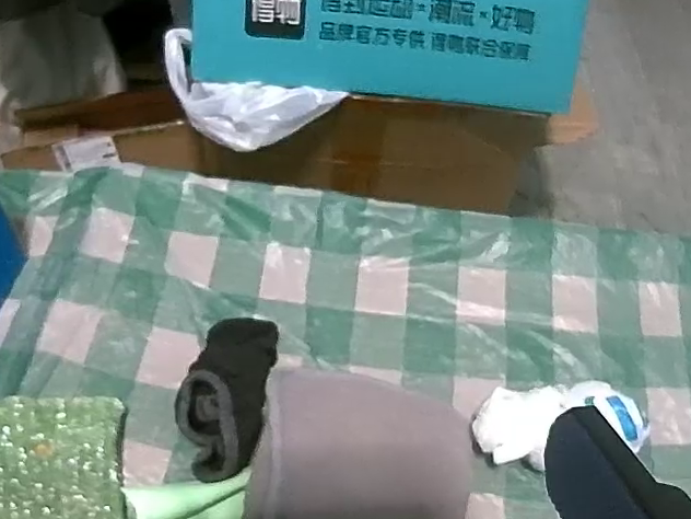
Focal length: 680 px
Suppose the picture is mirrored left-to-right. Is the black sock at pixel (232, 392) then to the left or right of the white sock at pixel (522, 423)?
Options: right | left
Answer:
right
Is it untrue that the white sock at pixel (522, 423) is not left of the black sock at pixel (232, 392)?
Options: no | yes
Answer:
no
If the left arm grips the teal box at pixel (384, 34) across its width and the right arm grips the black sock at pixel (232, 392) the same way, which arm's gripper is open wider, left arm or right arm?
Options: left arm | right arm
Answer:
left arm
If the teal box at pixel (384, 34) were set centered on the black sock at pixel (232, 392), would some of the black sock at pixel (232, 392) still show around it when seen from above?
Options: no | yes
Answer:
no
